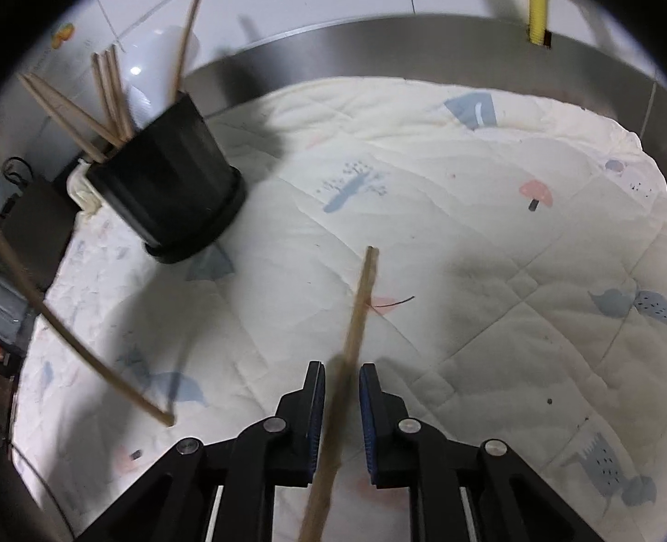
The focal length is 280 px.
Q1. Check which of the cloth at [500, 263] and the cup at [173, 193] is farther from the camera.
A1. The cup.

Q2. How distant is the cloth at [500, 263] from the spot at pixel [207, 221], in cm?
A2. ~21.1 cm.

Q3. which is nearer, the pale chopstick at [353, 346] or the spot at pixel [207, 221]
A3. The pale chopstick at [353, 346].

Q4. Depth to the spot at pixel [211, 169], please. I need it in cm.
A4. ~19.6 cm.

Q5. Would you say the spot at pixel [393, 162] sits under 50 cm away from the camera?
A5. Yes.

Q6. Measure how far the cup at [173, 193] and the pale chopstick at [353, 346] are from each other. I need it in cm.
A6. ~16.4 cm.

